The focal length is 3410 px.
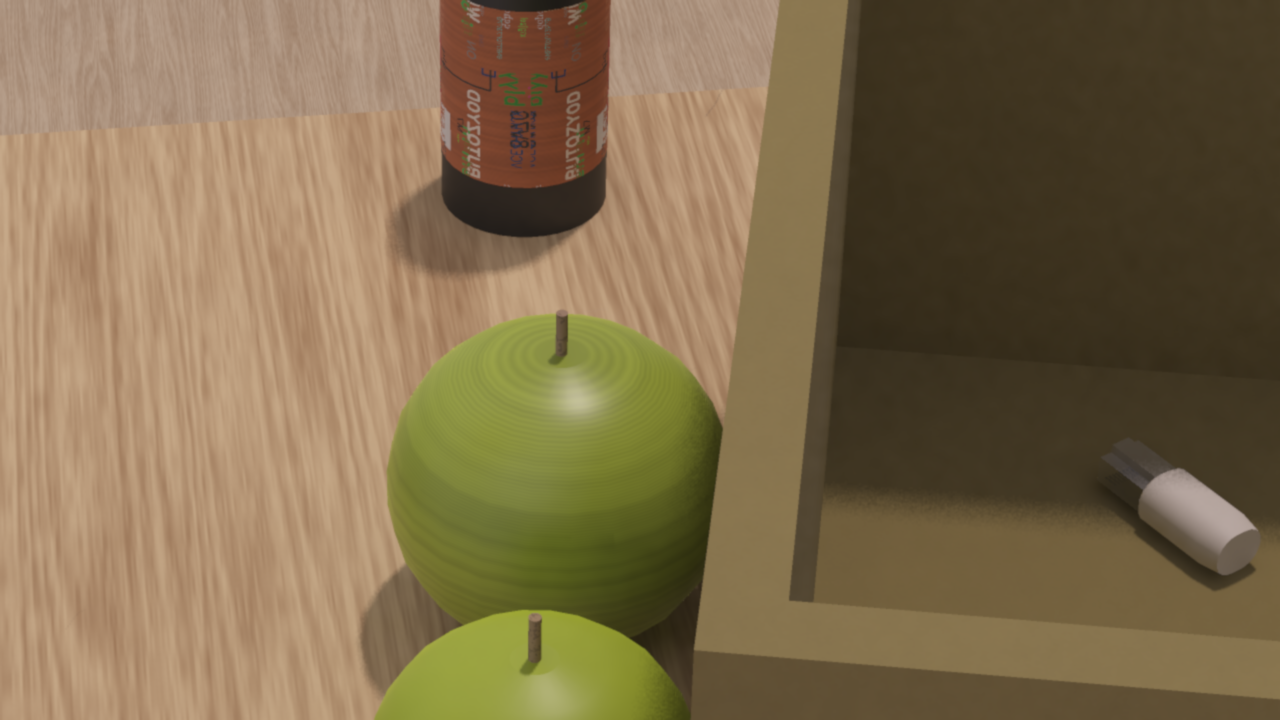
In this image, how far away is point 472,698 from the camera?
0.633 metres

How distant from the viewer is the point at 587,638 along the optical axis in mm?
646

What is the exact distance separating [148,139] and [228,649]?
20.8 centimetres

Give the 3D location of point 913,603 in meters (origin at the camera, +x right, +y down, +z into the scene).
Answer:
(0.060, 0.053, 0.744)

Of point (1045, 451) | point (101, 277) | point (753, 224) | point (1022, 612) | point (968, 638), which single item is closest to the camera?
point (968, 638)

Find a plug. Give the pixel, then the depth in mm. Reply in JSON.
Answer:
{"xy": [1180, 507], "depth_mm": 756}

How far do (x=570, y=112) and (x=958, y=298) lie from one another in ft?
0.360

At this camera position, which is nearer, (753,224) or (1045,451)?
(753,224)

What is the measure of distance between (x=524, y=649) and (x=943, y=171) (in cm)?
20.1

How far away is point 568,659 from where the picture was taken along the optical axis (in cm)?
63.9

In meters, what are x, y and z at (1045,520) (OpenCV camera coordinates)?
(0.092, 0.036, 0.769)

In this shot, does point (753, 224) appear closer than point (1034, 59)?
Yes

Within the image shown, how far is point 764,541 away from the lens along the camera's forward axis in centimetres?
41.4

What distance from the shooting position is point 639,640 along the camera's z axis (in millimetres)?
737

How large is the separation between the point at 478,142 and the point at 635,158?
5.9 centimetres

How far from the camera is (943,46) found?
0.771m

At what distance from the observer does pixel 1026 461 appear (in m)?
0.787

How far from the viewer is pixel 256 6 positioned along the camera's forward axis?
2.808 meters
